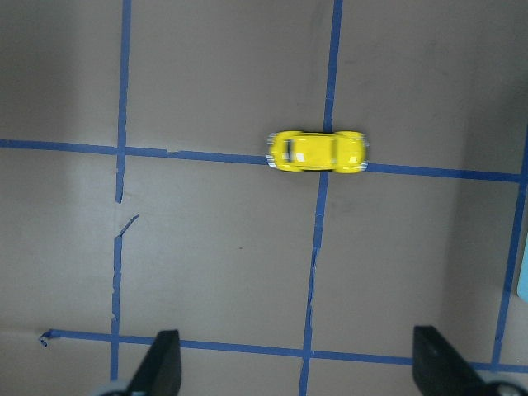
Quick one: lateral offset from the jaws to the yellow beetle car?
21 millimetres to the right
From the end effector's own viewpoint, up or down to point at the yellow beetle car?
up
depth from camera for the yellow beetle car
436 millimetres
